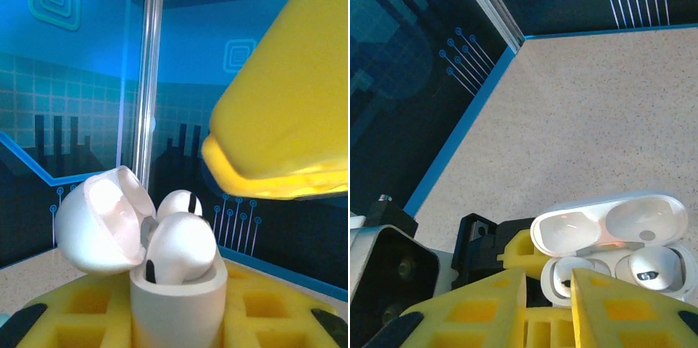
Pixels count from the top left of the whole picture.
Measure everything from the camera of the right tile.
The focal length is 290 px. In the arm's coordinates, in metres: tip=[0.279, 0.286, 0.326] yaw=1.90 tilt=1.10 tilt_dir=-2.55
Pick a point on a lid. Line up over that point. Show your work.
Lid: at (601, 225)
Going straight down, the gripper lands at: (671, 338)
Gap right in the picture ≈ 0.017 m (as if seen from straight overhead; perspective puts the point's pixel left of the landing spot)
Gap up in the picture ≈ 0.022 m
Picture right, in the arm's axes = (cos(yaw), sin(yaw)) = (cos(1.90), sin(1.90)) = (-0.323, 0.946)
Picture up, in the arm's axes = (-sin(yaw), cos(yaw)) = (-0.946, -0.323)
Move = gap right × picture right + gap up × picture up = 0.017 × (-0.323, 0.946) + 0.022 × (-0.946, -0.323) = (-0.026, 0.009) m
Target = tip + move = (0.279, 0.286) + (-0.026, 0.009) = (0.253, 0.295) m
Length of the move = √((-0.026)² + 0.009²) = 0.028 m
Lined up before moving (within 0.02 m)? 0.028 ≥ 0.02, so no
